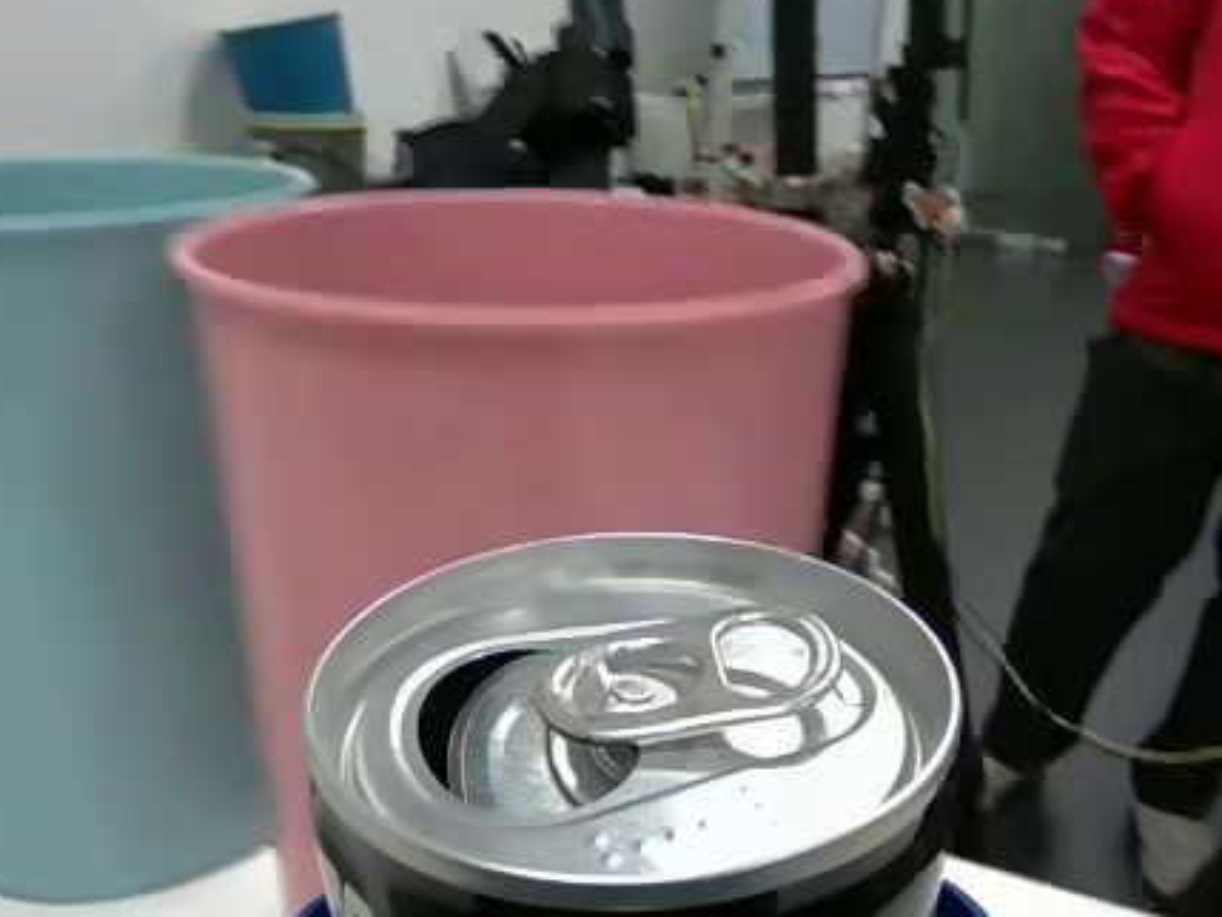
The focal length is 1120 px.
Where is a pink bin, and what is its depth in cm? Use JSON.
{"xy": [363, 402], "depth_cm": 21.2}
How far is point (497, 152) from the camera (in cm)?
56.5
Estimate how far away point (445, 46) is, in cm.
237.2
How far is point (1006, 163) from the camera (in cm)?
615.7
